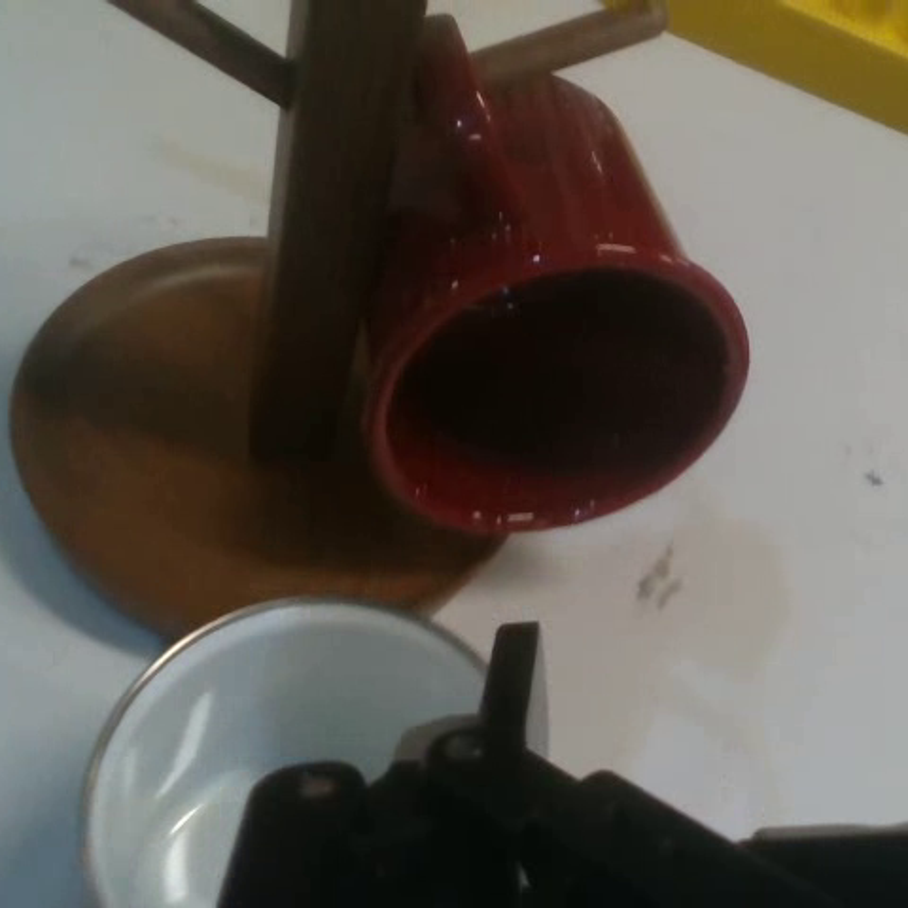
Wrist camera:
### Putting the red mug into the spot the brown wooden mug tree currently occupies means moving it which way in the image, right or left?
left

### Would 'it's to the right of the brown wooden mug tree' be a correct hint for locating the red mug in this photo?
yes

